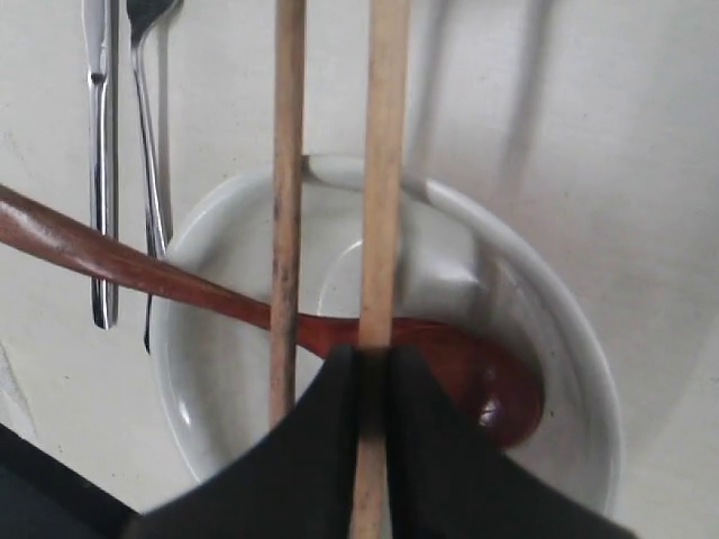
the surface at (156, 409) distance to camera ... 26.0 centimeters.
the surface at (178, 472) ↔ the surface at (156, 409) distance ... 3.2 centimeters.
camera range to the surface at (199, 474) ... 17.0 centimeters.
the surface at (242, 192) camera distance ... 13.7 centimeters.
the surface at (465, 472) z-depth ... 7.0 centimeters.
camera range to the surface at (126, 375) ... 26.4 centimeters.
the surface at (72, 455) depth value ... 30.2 centimeters.
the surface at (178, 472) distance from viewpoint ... 26.3 centimeters.
